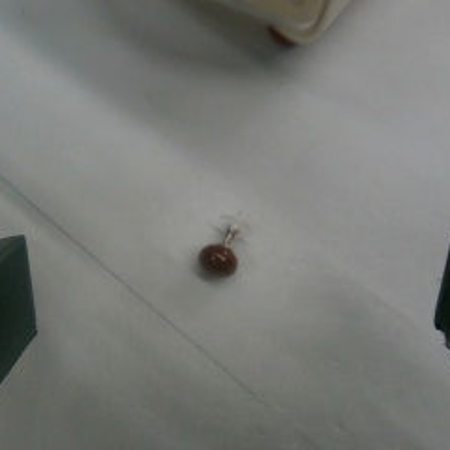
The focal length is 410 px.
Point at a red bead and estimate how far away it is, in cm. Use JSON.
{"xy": [218, 257], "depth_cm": 11.6}
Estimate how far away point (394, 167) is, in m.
0.13
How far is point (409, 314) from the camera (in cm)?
11.9
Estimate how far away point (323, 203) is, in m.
0.13
